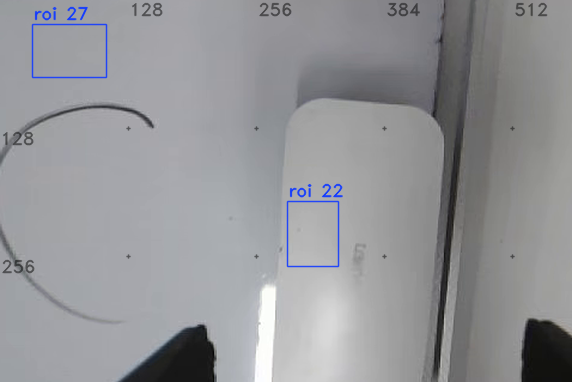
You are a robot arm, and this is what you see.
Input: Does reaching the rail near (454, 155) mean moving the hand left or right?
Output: Right
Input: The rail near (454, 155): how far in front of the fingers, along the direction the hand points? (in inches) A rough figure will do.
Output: Approx. 5 inches
